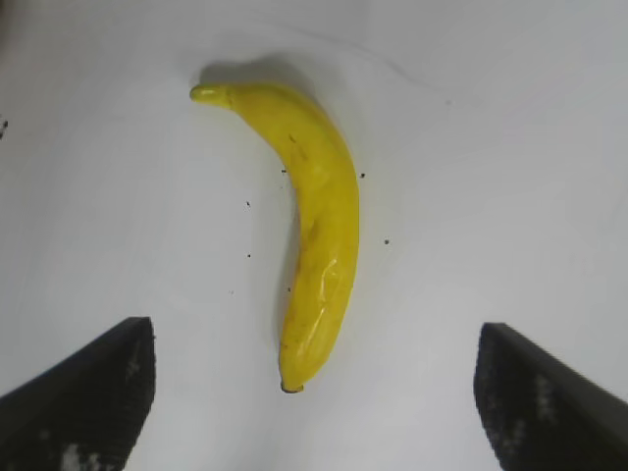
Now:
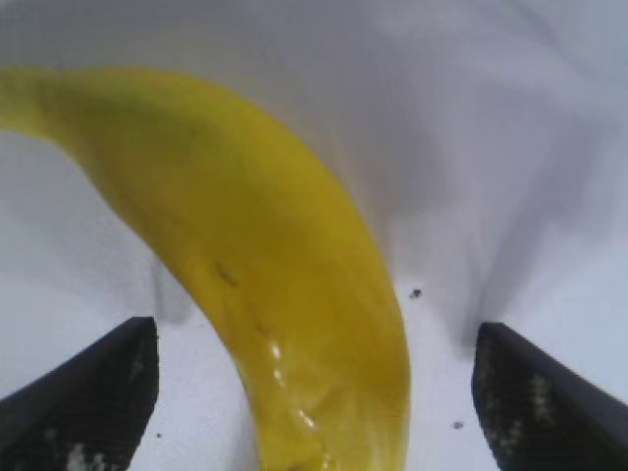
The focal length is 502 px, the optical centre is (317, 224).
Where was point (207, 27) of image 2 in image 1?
[282, 67]
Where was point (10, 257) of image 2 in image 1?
[195, 161]
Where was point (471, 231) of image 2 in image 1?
[385, 144]
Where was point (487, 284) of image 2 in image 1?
[394, 168]
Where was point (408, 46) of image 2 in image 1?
[355, 72]
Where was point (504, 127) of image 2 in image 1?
[394, 101]
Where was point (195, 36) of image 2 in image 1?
[277, 70]
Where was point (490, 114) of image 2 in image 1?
[387, 96]
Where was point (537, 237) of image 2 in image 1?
[412, 147]
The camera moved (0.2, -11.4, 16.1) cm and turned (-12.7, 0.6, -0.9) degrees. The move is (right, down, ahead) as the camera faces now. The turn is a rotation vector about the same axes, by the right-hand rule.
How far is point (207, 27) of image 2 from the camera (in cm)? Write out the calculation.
Same point in image 1: (282, 67)
Lens distortion: small
Without the rotation = (282, 67) rotated by (12.7, -0.6, 0.9) degrees = (276, -67)
Parallax in y = -67 - 27 = -94 px
Pixels from centre = -67 - 224 = -291 px
Depth = (focal length · move down - pixels from centre · move ahead) / parallax = (502 · (-11.4) - (-291) · 16.1) / (-94) = (-5722.8 - (-4685.1)) / (-94) = -1037.7 / (-94) = 11.0 cm
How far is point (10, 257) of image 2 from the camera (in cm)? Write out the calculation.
Same point in image 1: (195, 161)
Lens distortion: small
Without the rotation = (195, 161) rotated by (12.7, -0.6, 0.9) degrees = (184, 40)
Parallax in y = 40 - 257 = -217 px
Pixels from centre = 40 - 224 = -184 px
Depth = (focal length · move down - pixels from centre · move ahead) / parallax = (502 · (-11.4) - (-184) · 16.1) / (-217) = (-5722.8 - (-2962.4)) / (-217) = -2760.4 / (-217) = 12.7 cm
